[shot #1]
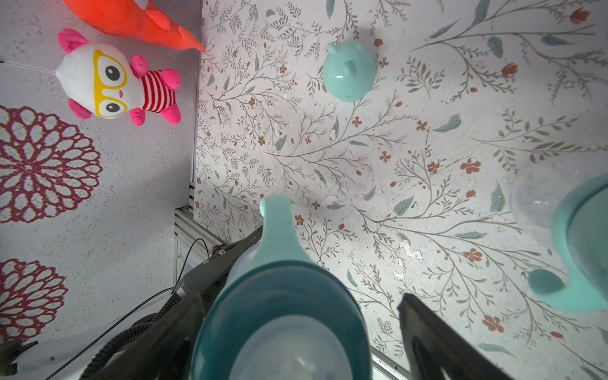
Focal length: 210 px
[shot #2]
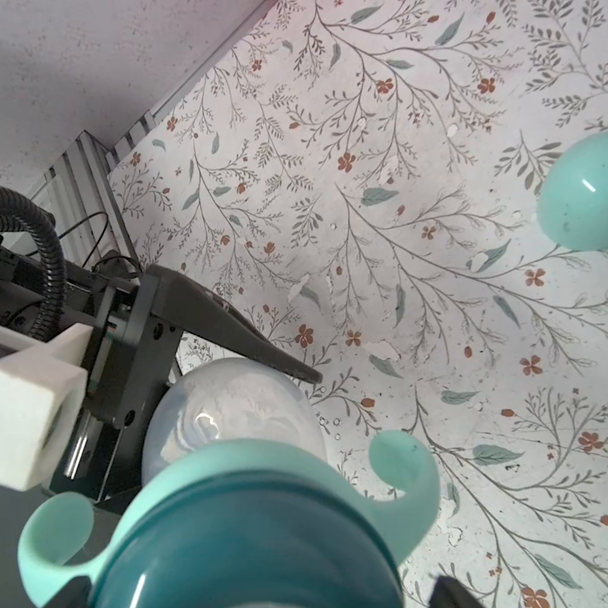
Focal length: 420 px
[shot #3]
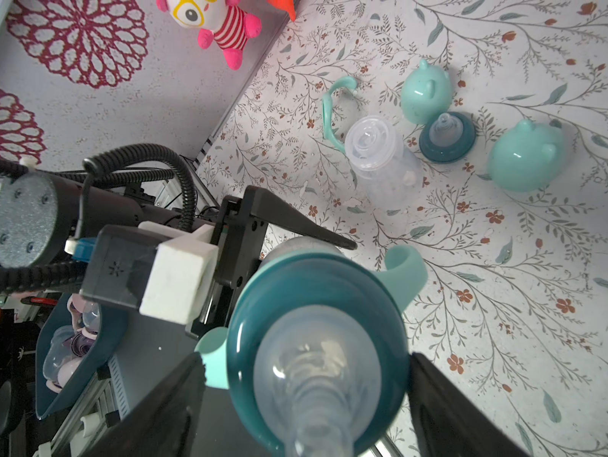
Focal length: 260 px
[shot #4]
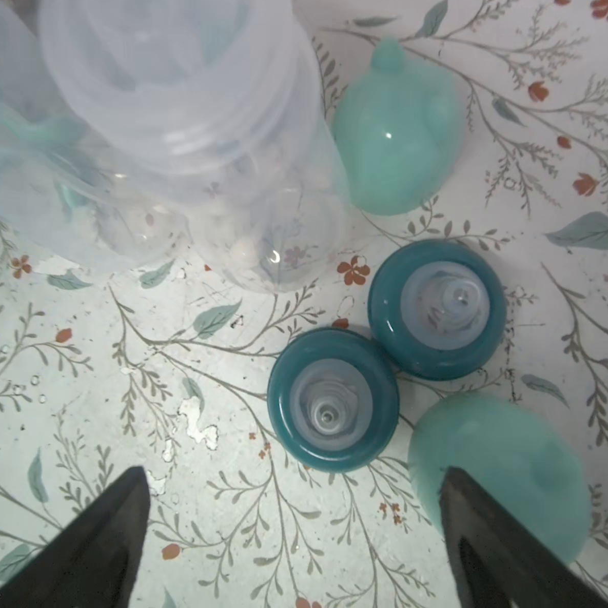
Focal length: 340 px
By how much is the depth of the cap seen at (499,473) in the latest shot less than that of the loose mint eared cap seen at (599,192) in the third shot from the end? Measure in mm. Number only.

129

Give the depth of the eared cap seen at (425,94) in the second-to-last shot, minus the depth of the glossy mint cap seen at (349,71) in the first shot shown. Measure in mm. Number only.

82

